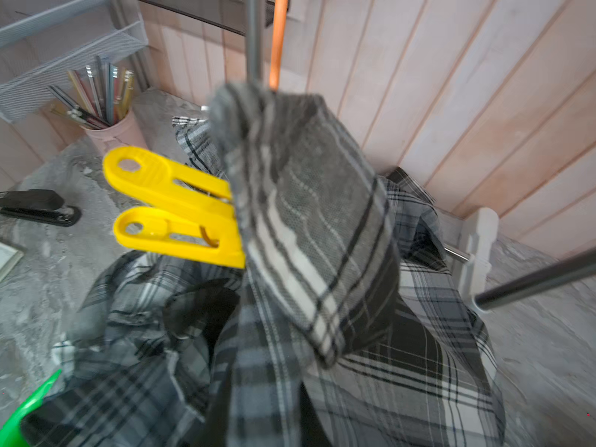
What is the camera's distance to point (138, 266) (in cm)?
23.3

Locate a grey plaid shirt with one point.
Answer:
(306, 216)

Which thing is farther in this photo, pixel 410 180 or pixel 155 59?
pixel 155 59

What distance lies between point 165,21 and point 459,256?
771 millimetres

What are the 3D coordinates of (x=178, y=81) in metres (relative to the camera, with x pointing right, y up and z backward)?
(-0.331, 0.367, -0.646)

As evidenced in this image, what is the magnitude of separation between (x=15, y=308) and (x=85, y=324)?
295 mm

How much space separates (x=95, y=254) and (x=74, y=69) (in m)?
0.338

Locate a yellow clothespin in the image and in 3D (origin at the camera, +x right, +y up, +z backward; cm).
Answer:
(174,209), at (-4.7, 0.5, -8.8)

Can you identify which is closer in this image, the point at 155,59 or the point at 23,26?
the point at 23,26

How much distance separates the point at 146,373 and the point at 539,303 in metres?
0.576

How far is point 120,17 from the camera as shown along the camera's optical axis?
49.4 centimetres

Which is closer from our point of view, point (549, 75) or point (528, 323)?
point (549, 75)

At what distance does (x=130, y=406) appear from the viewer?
161 mm

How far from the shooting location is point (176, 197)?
0.087m

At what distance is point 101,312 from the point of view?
0.209 metres

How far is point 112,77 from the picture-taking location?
42.7cm

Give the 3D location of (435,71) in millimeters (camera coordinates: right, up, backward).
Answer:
(204, 215, -412)

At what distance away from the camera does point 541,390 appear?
1.306ft

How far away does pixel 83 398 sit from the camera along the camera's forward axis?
0.505 feet
